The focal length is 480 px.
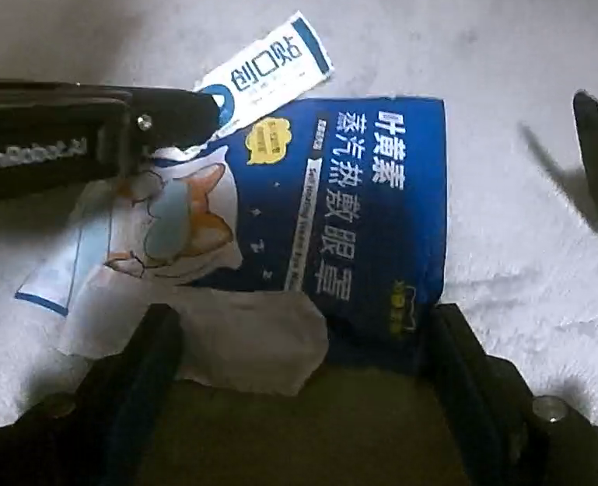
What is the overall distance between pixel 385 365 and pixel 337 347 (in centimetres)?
1.3

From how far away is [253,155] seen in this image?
0.496 ft

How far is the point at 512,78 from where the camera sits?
16.4 centimetres

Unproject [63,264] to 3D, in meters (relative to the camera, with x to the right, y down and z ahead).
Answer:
(-0.075, 0.008, 0.139)

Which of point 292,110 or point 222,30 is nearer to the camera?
point 292,110

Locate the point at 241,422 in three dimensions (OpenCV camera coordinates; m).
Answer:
(-0.014, 0.044, 0.111)

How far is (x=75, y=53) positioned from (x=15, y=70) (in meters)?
0.037

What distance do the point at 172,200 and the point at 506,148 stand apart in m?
0.111

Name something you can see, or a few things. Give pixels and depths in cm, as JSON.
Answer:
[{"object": "blue pouch", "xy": [367, 210], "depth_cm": 13.5}]

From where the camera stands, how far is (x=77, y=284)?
0.441 ft

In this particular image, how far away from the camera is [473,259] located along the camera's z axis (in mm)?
128

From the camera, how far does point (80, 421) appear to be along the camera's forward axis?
70mm

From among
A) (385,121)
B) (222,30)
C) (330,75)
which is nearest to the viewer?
(385,121)

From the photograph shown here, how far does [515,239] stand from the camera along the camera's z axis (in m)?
0.130

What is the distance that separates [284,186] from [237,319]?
0.144ft

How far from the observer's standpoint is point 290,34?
6.50 inches

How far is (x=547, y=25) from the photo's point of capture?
18.1 centimetres

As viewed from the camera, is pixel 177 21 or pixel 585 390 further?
pixel 177 21
